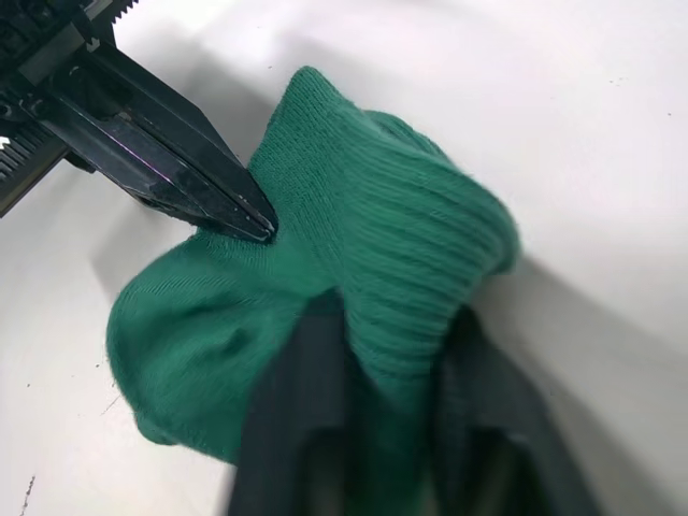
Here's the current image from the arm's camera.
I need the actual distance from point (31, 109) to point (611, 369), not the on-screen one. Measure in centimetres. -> 15.5
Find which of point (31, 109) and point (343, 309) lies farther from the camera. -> point (31, 109)
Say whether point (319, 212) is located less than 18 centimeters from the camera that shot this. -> yes
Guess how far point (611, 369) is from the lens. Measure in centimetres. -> 8.5
